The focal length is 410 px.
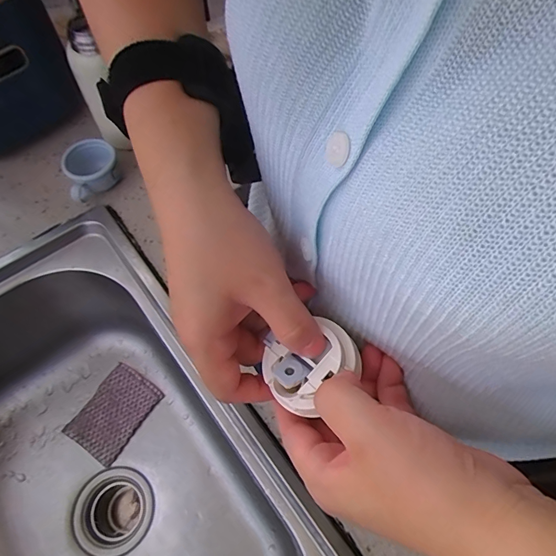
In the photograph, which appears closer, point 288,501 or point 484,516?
point 484,516

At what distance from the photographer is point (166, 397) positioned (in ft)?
2.06

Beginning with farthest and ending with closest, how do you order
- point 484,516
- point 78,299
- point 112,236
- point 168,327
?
point 78,299, point 112,236, point 168,327, point 484,516

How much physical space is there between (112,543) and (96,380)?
0.753 feet

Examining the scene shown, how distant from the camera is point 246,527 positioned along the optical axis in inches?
21.58

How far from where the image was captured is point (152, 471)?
1.922ft

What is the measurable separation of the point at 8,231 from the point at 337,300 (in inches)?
19.89

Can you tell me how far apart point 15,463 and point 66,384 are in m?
0.12

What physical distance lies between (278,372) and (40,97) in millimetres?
630

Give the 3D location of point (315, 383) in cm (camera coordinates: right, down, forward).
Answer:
(1.9, 5.4, 20.8)

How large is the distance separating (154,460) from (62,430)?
5.84 inches

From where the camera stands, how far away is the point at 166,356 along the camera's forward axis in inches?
25.81

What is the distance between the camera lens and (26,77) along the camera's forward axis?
21.31 inches

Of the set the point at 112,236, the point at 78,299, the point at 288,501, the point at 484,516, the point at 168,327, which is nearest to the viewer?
the point at 484,516

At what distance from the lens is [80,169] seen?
0.56 m

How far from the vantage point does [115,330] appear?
65.6 centimetres

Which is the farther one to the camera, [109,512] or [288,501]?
[109,512]

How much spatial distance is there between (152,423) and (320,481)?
1.622ft

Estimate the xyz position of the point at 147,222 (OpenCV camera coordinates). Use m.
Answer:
(-0.173, -0.074, 0.541)

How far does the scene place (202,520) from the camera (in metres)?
0.55

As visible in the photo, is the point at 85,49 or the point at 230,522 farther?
the point at 230,522

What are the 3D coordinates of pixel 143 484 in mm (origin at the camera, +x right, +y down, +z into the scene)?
(-193, 295, 580)

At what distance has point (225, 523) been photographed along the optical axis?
0.55m
